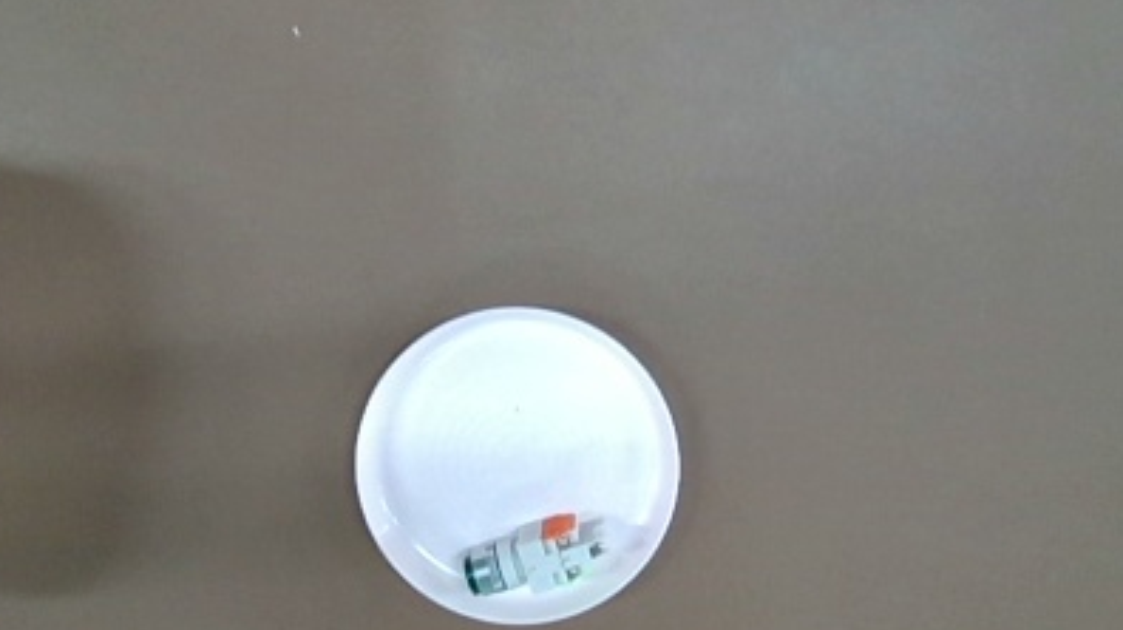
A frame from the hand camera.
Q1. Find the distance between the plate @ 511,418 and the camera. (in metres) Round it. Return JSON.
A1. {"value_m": 0.64}

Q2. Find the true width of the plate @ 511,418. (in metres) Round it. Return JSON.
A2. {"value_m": 0.18}

